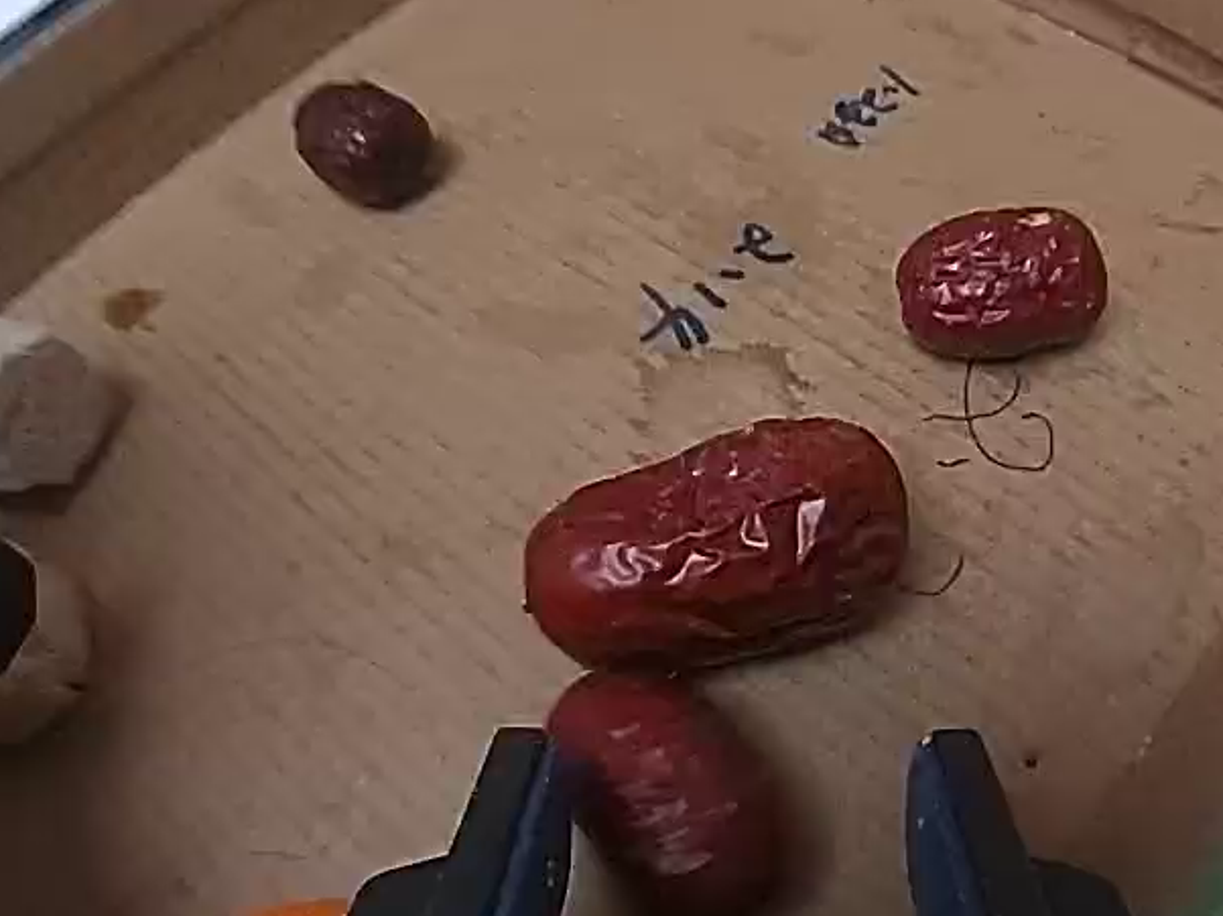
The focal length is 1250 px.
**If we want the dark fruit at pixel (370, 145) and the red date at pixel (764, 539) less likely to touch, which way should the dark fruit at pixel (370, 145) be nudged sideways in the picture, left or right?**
Left.

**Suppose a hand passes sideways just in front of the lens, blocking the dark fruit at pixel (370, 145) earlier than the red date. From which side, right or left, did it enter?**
Left.

